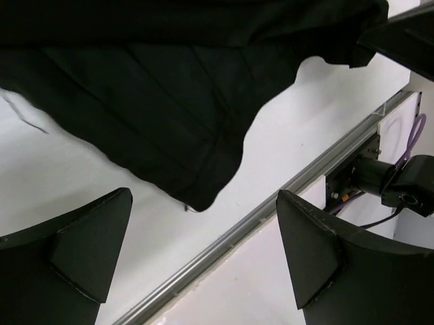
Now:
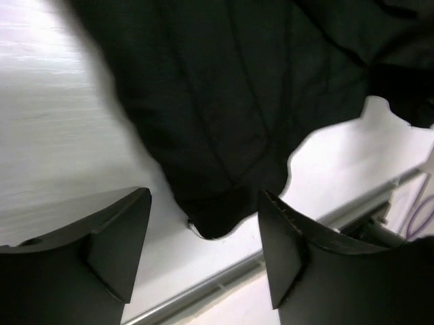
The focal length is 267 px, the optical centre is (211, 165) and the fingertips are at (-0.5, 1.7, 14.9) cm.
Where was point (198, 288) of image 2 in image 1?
[211, 252]
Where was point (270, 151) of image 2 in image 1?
[218, 145]
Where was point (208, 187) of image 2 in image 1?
[180, 184]
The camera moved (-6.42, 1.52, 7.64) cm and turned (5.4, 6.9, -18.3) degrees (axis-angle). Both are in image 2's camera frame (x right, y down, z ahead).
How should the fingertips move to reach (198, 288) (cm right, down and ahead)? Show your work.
Match in image 1: (211, 252)
Lens distortion: small
Without the rotation = (211, 252) rotated by (-5.4, -6.9, 18.3) degrees = (146, 272)
Disparity in x = 146 - 198 = -52 px
Pixels from centre = 146 - 211 = -65 px
Depth = (focal length · move right - pixels from centre · move ahead) / disparity = (267 · (-6.42) - (-65) · 7.64) / (-52) = (-1714.14 - (-496.6)) / (-52) = -1217.54 / (-52) = 23.4 cm
Right of the camera ≈ -1.2 cm
Down from the camera ≈ 10.9 cm
From the fingertips = (right, down, depth) - fingertips = (-1.2, 10.9, 23.4) - (-0.5, 1.7, 14.9) = (-0.7, 9.2, 8.5) cm
Is that point where the fingertips would close? no
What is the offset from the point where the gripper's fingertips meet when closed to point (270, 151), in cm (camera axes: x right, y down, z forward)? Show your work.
Match in image 1: (218, 145)
Lens distortion: small
Without the rotation = (218, 145) rotated by (-5.4, -6.9, 18.3) degrees = (188, 168)
Disparity in x = 188 - 270 = -82 px
Pixels from centre = 188 - 211 = -23 px
Depth = (focal length · move right - pixels from centre · move ahead) / disparity = (267 · (-6.42) - (-23) · 7.64) / (-82) = (-1714.14 - (-175.72)) / (-82) = -1538.42 / (-82) = 18.8 cm
Right of the camera = (x - centre x) · depth / focal length = (270 - 211) · 18.8 / 267 = 4.2 cm
Down from the camera = (y - centre y) · depth / focal length = (151 - 165) · 18.8 / 267 = -1.0 cm
From the fingertips = (right, down, depth) - fingertips = (4.2, -1.0, 18.8) - (-0.5, 1.7, 14.9) = (4.7, -2.7, 3.9) cm
Is that point where the fingertips would close? no
